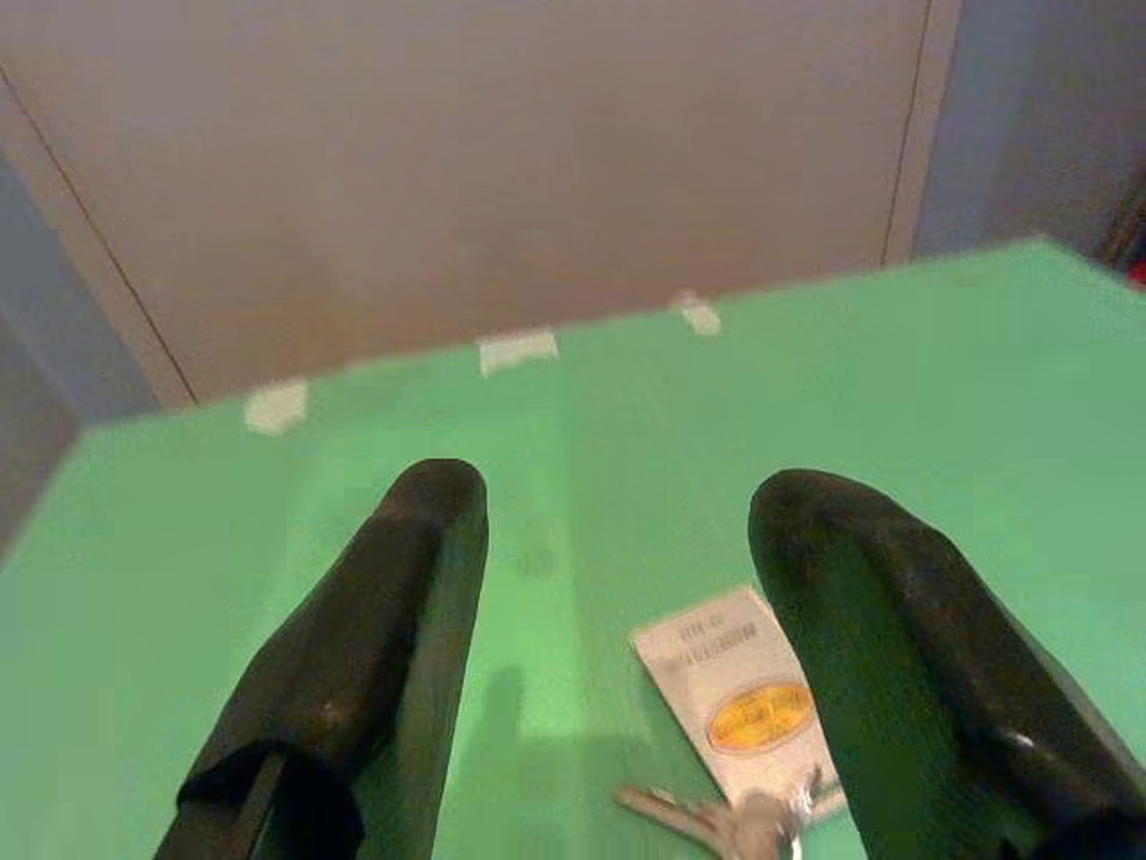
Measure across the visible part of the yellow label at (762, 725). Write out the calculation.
Real size ≈ 1.9 cm
Edges: (752, 690), (768, 745)
Apparent size = √((768 - 752)² + (745 - 690)²) = 57 px
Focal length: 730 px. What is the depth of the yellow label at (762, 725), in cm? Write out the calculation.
Distance from the camera = focal length · real size / apparent size = 730 · 1.9 / 57 = 24.3 cm
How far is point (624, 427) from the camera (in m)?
0.388
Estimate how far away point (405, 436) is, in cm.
40.6
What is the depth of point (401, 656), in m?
0.061
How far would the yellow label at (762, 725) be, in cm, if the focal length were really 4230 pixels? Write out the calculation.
Distance from the camera = focal length · real size / apparent size = 4230 · 1.9 / 57 = 141.0 cm
